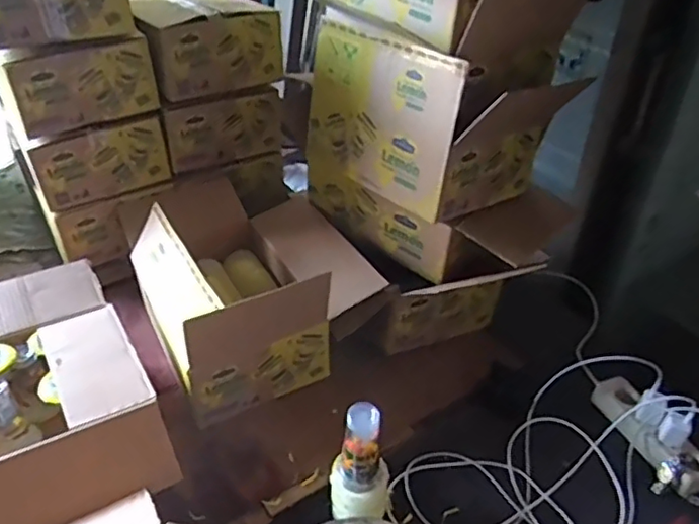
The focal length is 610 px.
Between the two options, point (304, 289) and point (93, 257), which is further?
point (93, 257)

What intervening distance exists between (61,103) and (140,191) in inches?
8.62

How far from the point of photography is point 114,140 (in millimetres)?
1111

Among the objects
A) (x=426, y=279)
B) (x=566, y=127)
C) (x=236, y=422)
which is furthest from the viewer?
(x=566, y=127)

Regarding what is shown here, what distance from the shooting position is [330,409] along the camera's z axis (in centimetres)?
101.4

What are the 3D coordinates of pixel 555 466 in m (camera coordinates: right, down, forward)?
(0.313, 0.311, 0.937)

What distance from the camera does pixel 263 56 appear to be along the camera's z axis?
46.24 inches

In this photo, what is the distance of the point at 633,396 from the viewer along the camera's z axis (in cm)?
102.1

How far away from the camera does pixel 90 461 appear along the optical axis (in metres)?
0.806

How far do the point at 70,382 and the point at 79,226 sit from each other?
38.4cm

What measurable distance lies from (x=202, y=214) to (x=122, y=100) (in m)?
0.259

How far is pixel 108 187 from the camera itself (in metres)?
1.146

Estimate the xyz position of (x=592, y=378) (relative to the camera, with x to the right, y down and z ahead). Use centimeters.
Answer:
(41.7, 20.1, 106.5)

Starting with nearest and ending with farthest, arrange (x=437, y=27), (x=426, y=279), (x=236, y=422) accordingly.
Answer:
1. (x=437, y=27)
2. (x=236, y=422)
3. (x=426, y=279)

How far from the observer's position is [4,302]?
0.980 meters

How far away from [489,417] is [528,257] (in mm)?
314

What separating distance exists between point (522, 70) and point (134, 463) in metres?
0.799

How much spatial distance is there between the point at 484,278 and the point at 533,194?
7.45 inches

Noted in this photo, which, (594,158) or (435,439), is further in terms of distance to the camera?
(594,158)

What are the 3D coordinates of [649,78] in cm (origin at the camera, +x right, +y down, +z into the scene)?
(45.3, -27.7, 94.6)

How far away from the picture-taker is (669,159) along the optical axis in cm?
108.3

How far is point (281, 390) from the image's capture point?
100.4 cm

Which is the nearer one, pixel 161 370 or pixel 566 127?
pixel 161 370
